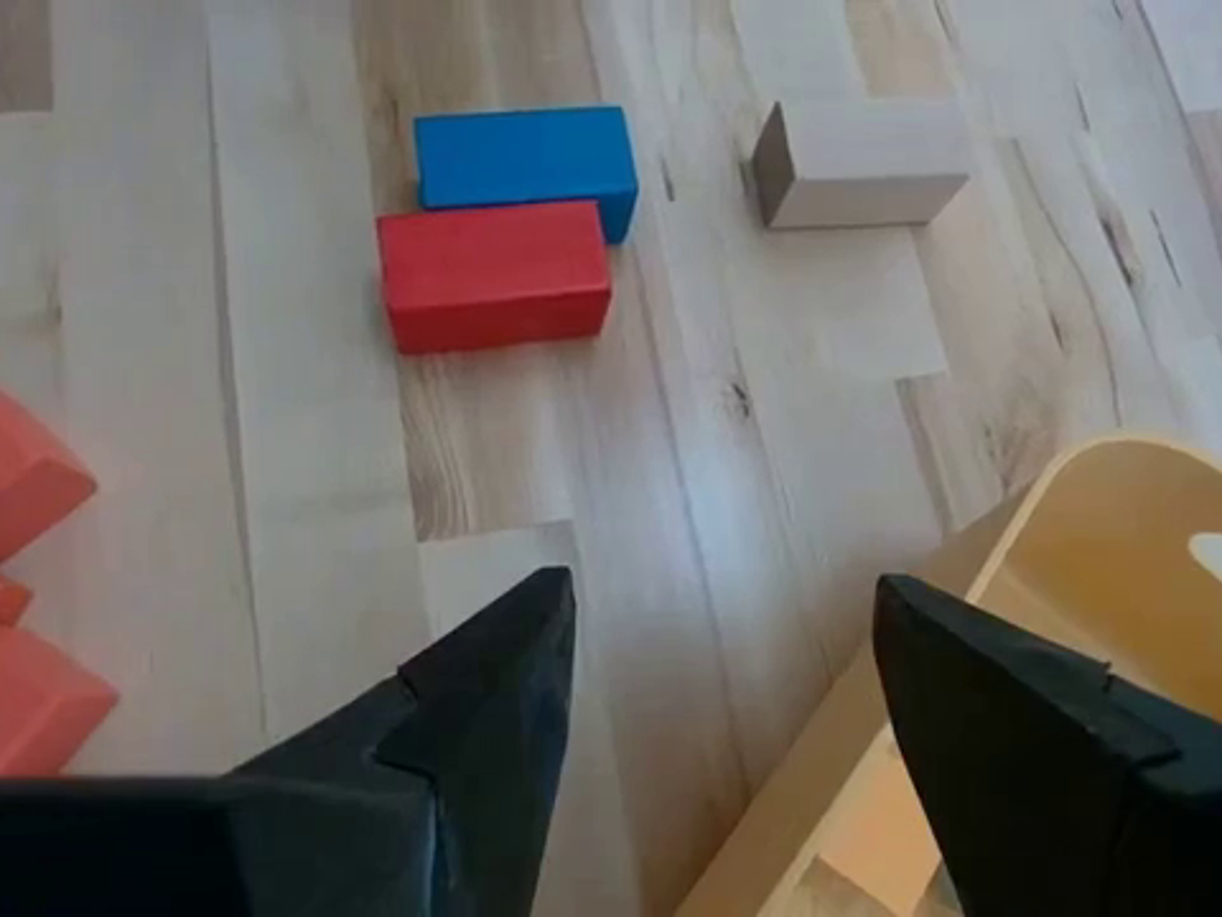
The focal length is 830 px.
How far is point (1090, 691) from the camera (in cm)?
7.0
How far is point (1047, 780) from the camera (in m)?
0.067
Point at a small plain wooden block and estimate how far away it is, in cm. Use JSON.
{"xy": [859, 159], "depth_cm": 25.1}
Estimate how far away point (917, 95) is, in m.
0.298
